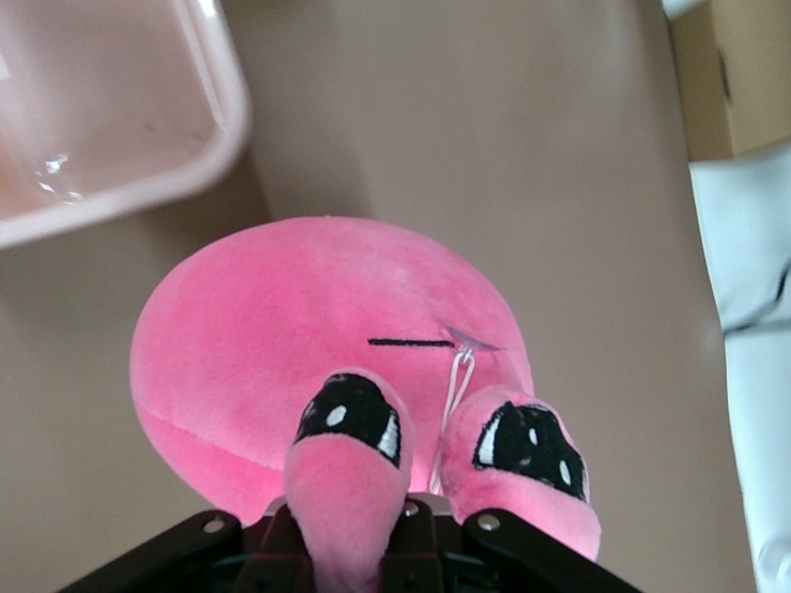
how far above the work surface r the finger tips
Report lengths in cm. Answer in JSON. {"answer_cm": 33}
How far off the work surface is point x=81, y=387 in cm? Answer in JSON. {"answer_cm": 0}
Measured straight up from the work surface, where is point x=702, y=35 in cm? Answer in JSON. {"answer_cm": 3}
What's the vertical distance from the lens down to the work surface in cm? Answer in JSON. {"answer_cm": 48}
